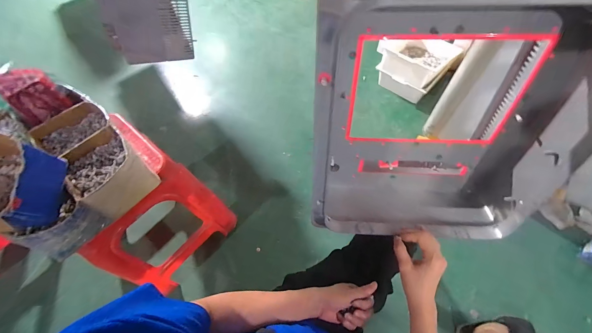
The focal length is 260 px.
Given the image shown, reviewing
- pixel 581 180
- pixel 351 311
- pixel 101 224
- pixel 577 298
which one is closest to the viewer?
pixel 351 311

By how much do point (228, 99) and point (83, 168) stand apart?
38.45 inches

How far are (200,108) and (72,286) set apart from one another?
1.111 metres

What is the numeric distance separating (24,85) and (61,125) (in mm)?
116

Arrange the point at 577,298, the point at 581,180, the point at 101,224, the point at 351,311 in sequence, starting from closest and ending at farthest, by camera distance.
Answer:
the point at 351,311, the point at 101,224, the point at 577,298, the point at 581,180

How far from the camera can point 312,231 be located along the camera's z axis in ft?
3.358

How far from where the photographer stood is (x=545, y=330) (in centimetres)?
87.4

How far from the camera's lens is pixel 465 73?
37.94 inches

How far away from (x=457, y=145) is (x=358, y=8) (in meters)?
0.374

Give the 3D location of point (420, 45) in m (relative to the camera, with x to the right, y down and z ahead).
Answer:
(0.687, -0.666, 1.447)

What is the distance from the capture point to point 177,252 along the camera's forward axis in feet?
2.956

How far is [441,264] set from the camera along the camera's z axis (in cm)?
41.9

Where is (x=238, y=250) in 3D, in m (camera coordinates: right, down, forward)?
(-0.228, 0.337, 1.048)

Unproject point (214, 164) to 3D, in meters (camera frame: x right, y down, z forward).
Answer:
(-0.368, -0.010, 1.186)

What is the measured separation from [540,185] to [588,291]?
0.885 metres

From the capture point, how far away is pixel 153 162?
27.00 inches

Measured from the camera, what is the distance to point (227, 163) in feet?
3.919

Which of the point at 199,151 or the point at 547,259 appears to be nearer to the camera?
the point at 547,259

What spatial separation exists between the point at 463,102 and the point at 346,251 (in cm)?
81.0

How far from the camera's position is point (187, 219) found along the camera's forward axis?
1.171m

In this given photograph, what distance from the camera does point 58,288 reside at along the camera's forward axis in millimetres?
1096

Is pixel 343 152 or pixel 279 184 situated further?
pixel 279 184

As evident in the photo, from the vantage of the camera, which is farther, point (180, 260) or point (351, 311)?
point (180, 260)
